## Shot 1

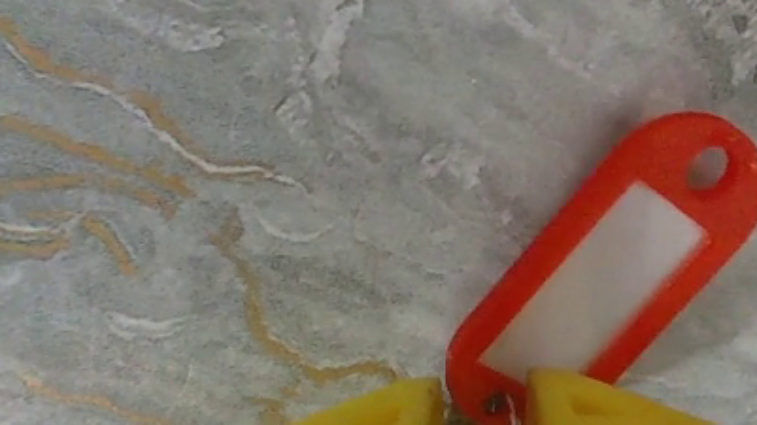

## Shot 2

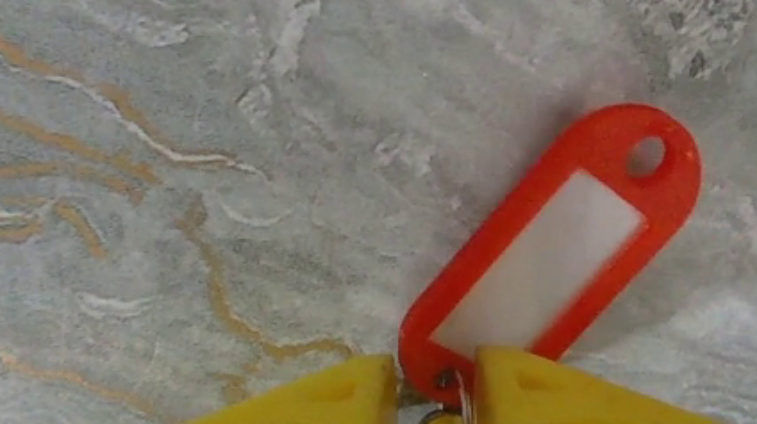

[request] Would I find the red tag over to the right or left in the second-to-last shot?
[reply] right
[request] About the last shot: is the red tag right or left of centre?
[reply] right
